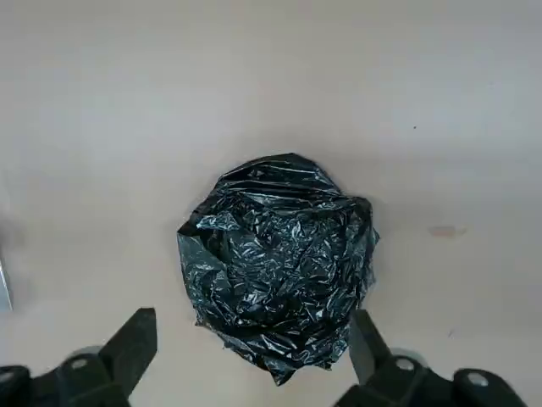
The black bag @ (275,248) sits 41.5 cm from the gripper's fingertips.
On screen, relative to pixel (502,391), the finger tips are higher.
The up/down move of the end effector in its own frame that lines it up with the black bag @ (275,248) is 7.0 cm down.
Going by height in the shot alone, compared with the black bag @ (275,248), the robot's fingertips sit lower.
